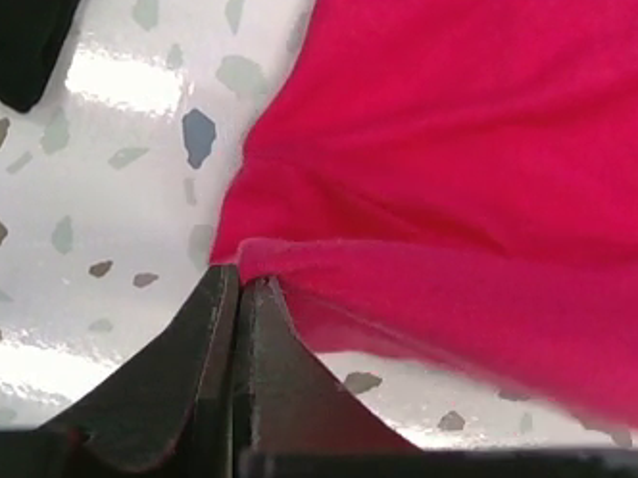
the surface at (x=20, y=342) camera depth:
10.7 inches
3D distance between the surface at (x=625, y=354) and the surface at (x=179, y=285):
6.5 inches
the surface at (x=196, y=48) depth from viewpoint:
10.8 inches
